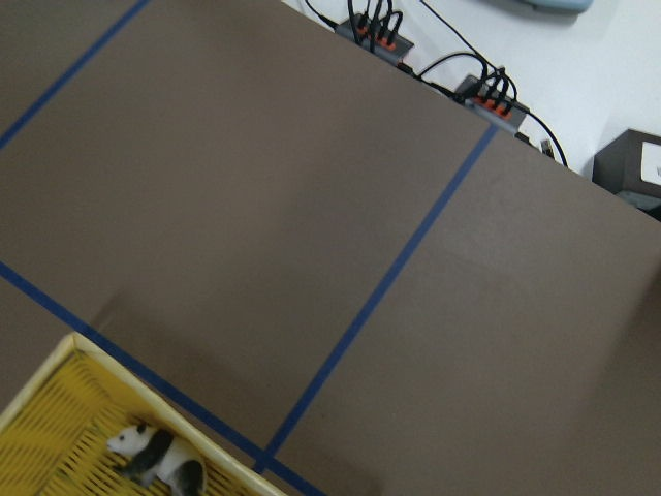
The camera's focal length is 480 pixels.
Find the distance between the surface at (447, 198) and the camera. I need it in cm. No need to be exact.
About 48 centimetres.
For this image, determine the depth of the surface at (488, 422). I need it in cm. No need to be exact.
About 43 centimetres.
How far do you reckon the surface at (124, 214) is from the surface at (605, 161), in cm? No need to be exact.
About 55 centimetres.
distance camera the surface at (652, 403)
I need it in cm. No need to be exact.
About 44 centimetres.
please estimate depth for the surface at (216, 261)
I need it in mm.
About 452 millimetres.
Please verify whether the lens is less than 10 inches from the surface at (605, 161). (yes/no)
No.
